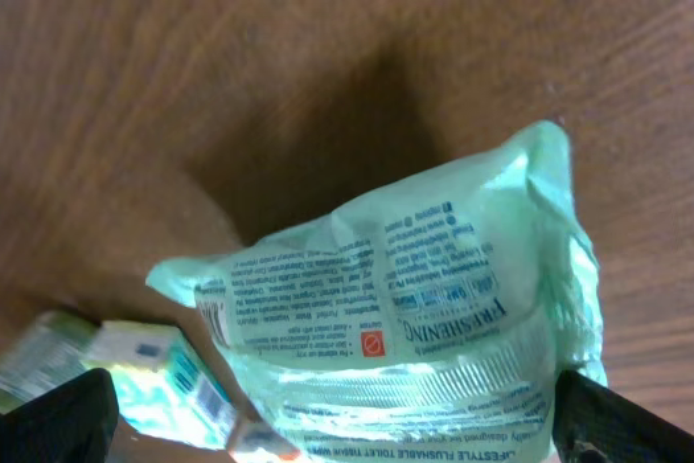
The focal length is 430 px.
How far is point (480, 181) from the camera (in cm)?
8.2
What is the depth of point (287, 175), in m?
0.127
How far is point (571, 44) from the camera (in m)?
0.082
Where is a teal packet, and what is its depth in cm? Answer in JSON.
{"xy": [403, 316], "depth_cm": 8.9}
